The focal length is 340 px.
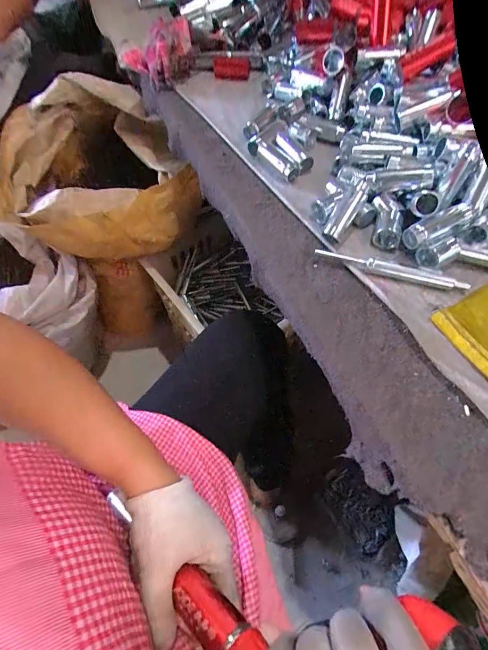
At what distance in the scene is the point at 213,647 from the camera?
21.0 cm

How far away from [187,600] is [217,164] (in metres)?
0.502

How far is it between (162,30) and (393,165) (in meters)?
0.471

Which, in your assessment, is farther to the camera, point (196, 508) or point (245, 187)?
point (245, 187)

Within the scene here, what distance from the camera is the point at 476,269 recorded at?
37.3 cm

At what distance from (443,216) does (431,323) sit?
115 mm

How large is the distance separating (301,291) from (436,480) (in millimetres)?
210

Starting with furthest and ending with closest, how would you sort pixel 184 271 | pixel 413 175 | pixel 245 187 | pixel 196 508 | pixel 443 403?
pixel 184 271
pixel 245 187
pixel 413 175
pixel 443 403
pixel 196 508

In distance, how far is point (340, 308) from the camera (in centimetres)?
35.4

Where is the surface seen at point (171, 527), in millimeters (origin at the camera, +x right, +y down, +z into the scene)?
(-54, 152, 258)

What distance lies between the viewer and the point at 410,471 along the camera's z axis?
0.271 metres

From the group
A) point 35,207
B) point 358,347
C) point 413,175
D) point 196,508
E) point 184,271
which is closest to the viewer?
point 196,508

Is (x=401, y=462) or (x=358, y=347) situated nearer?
(x=401, y=462)

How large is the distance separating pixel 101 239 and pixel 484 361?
0.637 m

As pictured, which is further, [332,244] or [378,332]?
[332,244]

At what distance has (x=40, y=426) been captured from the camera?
0.273m

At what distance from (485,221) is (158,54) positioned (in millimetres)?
573

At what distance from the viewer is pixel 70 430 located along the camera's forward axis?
28.0cm

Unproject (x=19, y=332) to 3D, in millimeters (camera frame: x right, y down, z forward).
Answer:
(-206, 7, 316)

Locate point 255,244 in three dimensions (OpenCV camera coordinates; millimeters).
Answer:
(14, -100, 426)

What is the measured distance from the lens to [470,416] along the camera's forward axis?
0.951ft

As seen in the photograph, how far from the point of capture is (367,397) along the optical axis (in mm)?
307

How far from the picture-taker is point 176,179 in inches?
26.61
